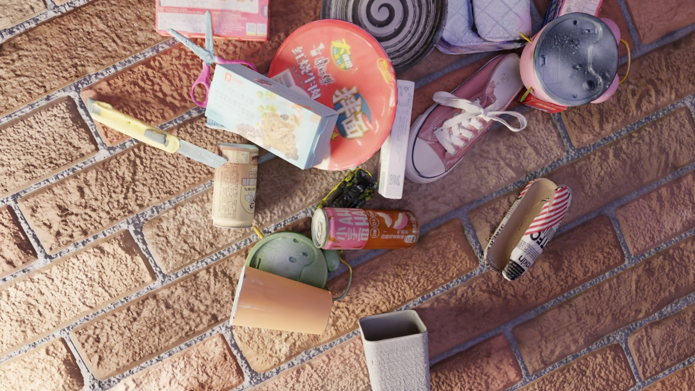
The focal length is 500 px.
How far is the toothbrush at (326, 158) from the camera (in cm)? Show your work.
Edges: (206, 119), (357, 166)
True span across the line of sight ≈ 22.6 cm
Span in pixels = √((357 − 206)² + (166 − 119)²) = 158 px
Depth = focal length × true span / span in pixels = 500 × 22.6 / 158 = 71.5 cm
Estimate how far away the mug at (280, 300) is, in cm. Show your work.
Edges: (235, 294), (329, 318)
True span across the line of sight ≈ 12.8 cm
Span in pixels = √((329 − 235)² + (318 − 294)²) = 97 px
Depth = focal length × true span / span in pixels = 500 × 12.8 / 97 = 66.0 cm
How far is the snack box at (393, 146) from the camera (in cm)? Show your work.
Edges: (402, 79), (388, 198)
True span across the line of sight ≈ 16.8 cm
Span in pixels = √((402 − 388)² + (198 − 79)²) = 120 px
Depth = focal length × true span / span in pixels = 500 × 16.8 / 120 = 70.0 cm
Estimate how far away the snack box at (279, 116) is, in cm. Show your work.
Edges: (210, 87), (329, 144)
True span across the line of sight ≈ 17.3 cm
Span in pixels = √((329 − 210)² + (144 − 87)²) = 132 px
Depth = focal length × true span / span in pixels = 500 × 17.3 / 132 = 65.5 cm
